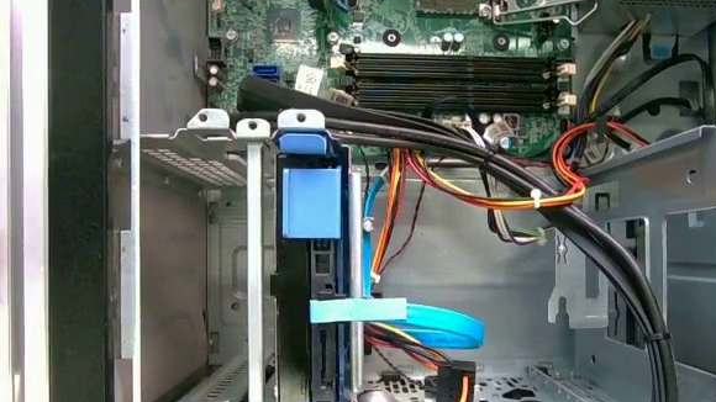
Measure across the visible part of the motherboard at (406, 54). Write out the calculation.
True span ≈ 24.3 cm
Edges: (209, 54), (570, 54)
Span in the image = 570 − 209 = 361 px
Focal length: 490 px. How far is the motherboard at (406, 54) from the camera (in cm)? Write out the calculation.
Depth = focal length × true span ÷ span in the image = 490 × 24.3 ÷ 361 = 33.0 cm
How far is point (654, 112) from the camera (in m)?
0.349
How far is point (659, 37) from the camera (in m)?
0.349
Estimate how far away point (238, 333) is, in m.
0.332
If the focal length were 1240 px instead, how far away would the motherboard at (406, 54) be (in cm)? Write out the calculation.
Depth = focal length × true span ÷ span in the image = 1240 × 24.3 ÷ 361 = 83.5 cm
